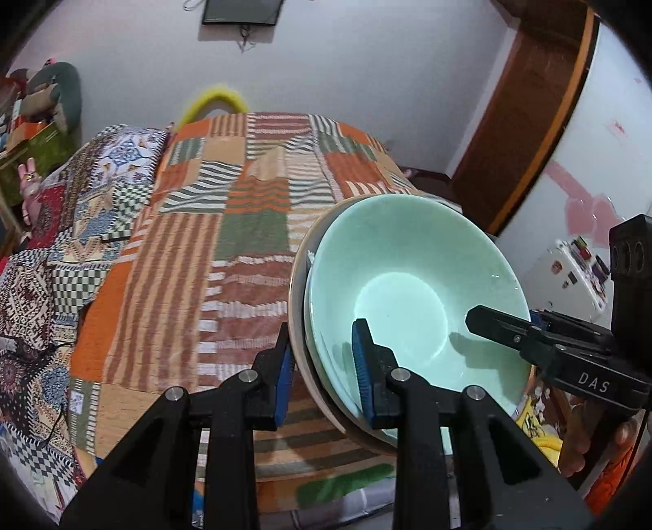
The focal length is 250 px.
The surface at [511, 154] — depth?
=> About 146.9 cm.
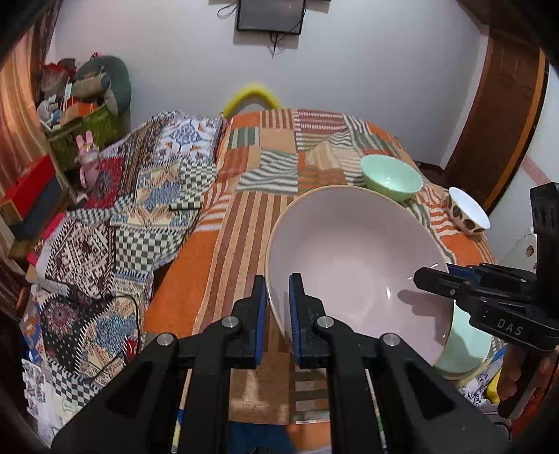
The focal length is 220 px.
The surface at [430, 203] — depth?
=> About 40.5 cm.
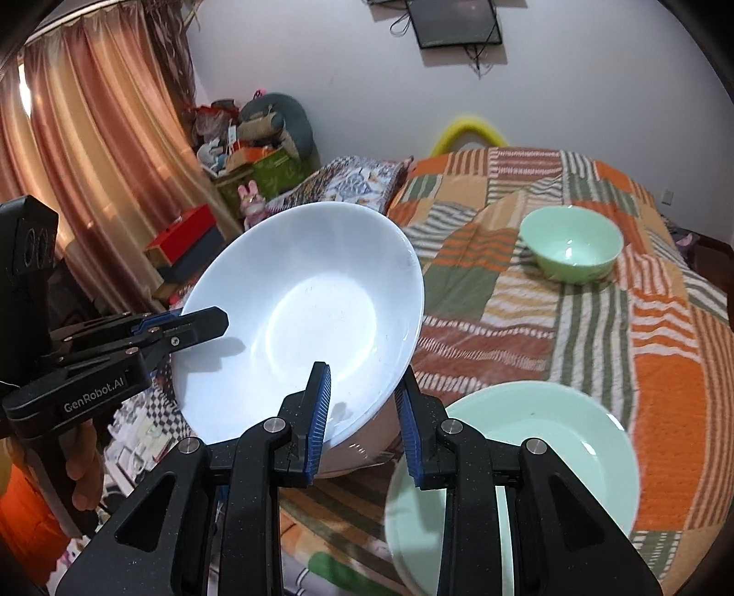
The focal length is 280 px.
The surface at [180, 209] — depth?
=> About 132.5 cm.
